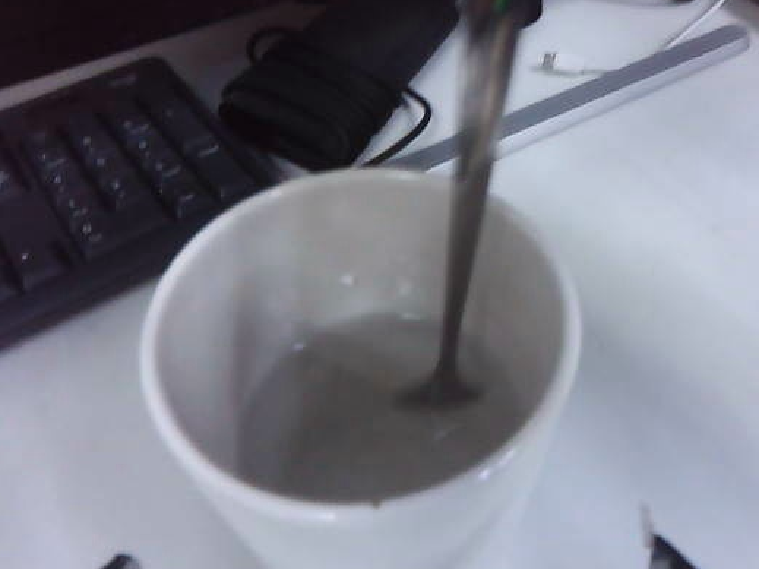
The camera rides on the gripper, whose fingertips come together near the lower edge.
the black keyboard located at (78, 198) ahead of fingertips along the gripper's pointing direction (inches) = 8.1
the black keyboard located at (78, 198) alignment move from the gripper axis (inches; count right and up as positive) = [-6.1, -0.8]
